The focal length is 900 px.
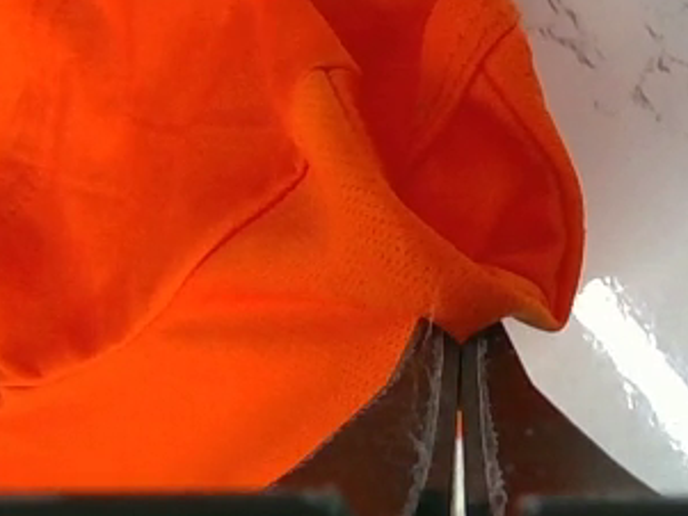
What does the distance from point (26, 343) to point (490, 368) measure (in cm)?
19.3

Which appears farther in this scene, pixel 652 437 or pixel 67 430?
pixel 67 430

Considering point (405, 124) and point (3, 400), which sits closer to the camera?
point (405, 124)

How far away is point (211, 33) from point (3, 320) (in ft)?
0.350

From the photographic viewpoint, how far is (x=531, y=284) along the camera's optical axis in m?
0.185

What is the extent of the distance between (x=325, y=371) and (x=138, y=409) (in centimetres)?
6.6

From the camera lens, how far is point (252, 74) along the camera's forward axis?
8.89 inches

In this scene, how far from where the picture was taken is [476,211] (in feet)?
0.643

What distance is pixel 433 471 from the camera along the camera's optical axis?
83mm

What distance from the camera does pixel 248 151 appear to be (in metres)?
0.232

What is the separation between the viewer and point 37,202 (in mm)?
271

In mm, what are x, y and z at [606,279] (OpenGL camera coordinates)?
(63, -5, -208)

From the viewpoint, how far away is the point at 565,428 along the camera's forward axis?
9.2cm

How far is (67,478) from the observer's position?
0.289m

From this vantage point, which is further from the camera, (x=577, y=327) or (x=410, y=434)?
(x=577, y=327)

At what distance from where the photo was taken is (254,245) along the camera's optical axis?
0.229 m

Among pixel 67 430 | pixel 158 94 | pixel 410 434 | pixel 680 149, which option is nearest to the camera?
pixel 410 434

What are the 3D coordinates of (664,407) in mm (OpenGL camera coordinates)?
(77, -36, -209)

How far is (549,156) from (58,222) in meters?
0.148

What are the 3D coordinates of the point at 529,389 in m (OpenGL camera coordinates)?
(0.022, -0.015, -0.104)

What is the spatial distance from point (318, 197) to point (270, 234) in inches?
0.80

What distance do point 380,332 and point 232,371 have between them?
0.165ft

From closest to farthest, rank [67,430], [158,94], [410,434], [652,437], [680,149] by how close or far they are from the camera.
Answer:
1. [410,434]
2. [680,149]
3. [652,437]
4. [158,94]
5. [67,430]
